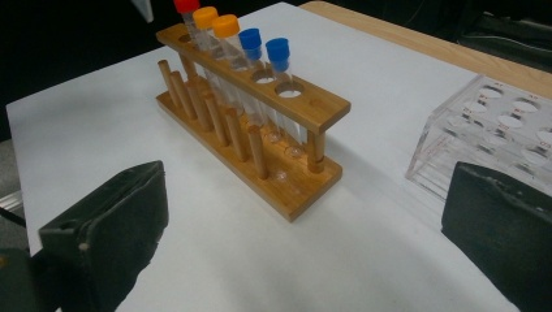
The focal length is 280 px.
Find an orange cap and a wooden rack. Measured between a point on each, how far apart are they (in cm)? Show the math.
Orange cap: pixel (224, 22), depth ≈ 21.7 cm
Wooden rack: pixel (290, 180), depth ≈ 24.8 cm
Gap across the image ≈ 13.5 cm
Depth gap = 24.8 − 21.7 = 3.1 cm
Total distance = √(gap across the image² + depth gap²) = √(13.5² + 3.1²) = 13.9 cm
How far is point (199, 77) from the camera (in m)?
0.363
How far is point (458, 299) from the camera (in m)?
0.187
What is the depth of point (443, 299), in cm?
18.7
